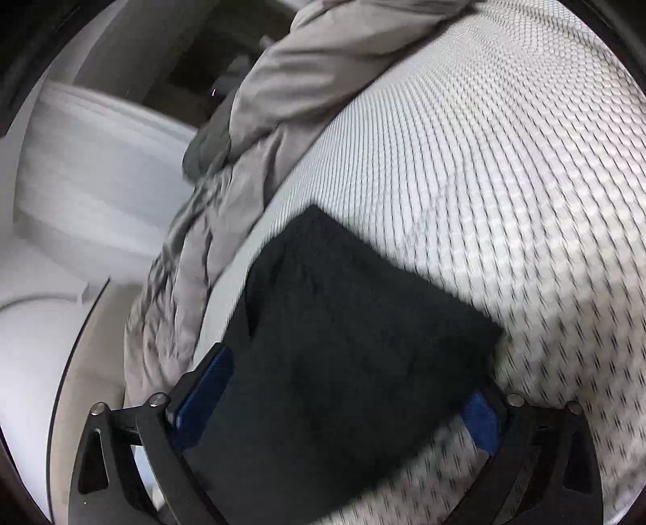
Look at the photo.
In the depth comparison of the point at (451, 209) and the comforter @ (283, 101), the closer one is the point at (451, 209).
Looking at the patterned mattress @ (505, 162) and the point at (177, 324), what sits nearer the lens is the patterned mattress @ (505, 162).
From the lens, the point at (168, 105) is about 213.8 centimetres away.
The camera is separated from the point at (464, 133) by 13.7 centimetres.
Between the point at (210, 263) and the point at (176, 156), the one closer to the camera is the point at (210, 263).
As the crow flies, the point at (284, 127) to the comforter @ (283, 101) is 5.8 centimetres.
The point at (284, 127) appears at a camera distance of 41.9 centimetres.
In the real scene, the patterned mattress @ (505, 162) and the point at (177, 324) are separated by 83.2 centimetres, point to point.
